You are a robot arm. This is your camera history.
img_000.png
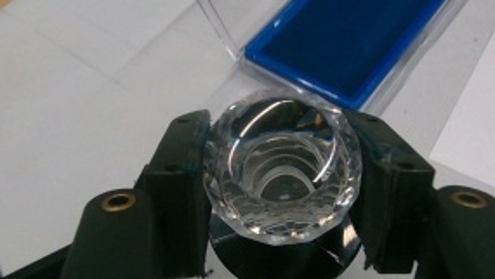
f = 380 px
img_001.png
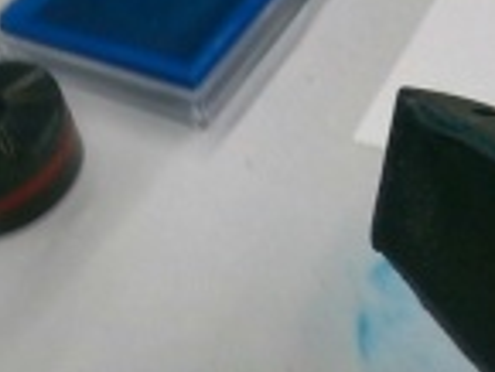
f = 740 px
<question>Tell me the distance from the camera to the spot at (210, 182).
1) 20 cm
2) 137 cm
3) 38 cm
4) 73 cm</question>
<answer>1) 20 cm</answer>
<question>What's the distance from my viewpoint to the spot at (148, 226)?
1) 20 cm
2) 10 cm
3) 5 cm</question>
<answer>1) 20 cm</answer>
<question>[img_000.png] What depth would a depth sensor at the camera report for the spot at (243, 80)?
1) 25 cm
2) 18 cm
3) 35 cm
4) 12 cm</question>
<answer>1) 25 cm</answer>
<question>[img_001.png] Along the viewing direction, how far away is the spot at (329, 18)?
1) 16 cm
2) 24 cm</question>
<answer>2) 24 cm</answer>
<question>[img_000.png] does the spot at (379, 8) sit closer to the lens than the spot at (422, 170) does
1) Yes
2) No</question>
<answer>2) No</answer>
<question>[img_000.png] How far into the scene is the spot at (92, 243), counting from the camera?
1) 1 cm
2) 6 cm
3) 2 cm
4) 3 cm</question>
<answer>2) 6 cm</answer>
